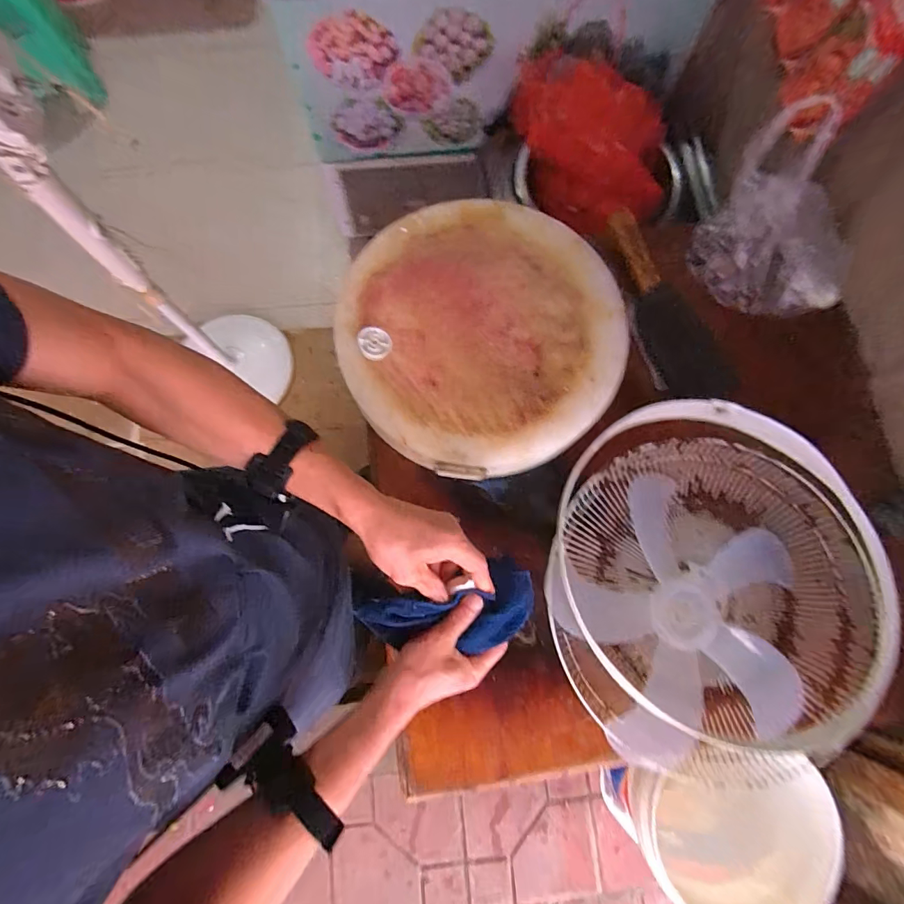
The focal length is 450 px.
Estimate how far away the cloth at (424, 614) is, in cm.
46.3
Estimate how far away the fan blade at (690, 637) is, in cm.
63.3
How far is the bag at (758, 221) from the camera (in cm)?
65.4
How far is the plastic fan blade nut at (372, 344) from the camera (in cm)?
62.9
